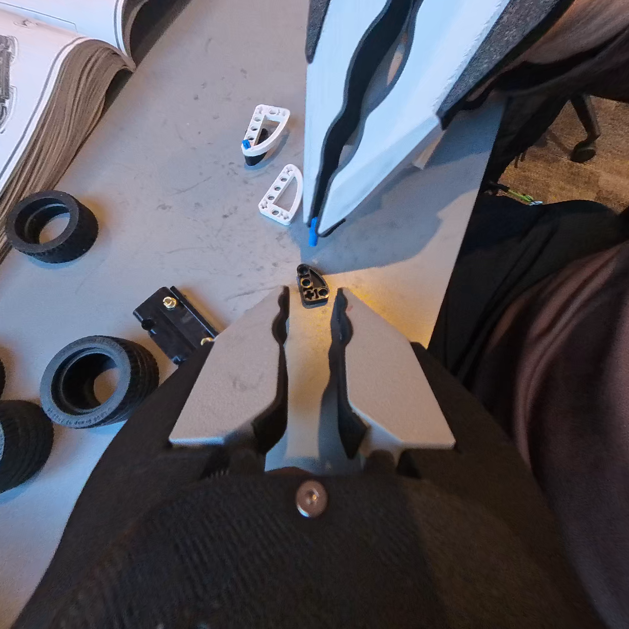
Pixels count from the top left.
**I'd like the distance from the camera to the point at (x=67, y=394). [millimetres]**
127 mm

**Estimate, in the real 3D scene, the distance from the point at (x=67, y=394) to the point at (x=305, y=347). [millimetres]**
117 mm

**How do the point at (x=195, y=171) and the point at (x=305, y=347) compare, which is closer to the camera?**
the point at (x=305, y=347)

**How far away does the point at (x=304, y=311) sit from the point where this was shot? [millimetres]**
155 mm

**Which sits further from the lens, the point at (x=97, y=80) or the point at (x=605, y=352)?**
the point at (x=97, y=80)

